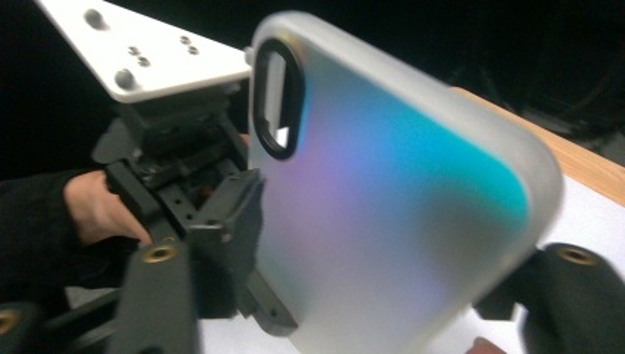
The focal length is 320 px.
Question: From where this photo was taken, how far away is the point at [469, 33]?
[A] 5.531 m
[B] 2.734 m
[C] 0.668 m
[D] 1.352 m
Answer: [D] 1.352 m

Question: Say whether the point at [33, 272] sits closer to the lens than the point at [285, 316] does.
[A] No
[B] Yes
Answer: [A] No

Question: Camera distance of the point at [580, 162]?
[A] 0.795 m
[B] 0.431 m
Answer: [B] 0.431 m

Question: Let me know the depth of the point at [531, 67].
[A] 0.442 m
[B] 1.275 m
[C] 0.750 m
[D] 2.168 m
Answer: [B] 1.275 m

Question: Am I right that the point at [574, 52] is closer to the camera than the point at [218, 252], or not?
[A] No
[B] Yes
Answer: [A] No

